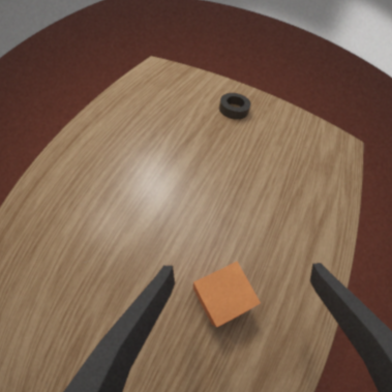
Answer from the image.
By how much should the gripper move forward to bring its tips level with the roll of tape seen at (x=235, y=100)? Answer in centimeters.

27.5 cm forward.

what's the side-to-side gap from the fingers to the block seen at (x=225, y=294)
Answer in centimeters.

Best guess: 1.4 cm to the left.

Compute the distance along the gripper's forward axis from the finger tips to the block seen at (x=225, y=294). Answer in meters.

Roughly 0.024 m.

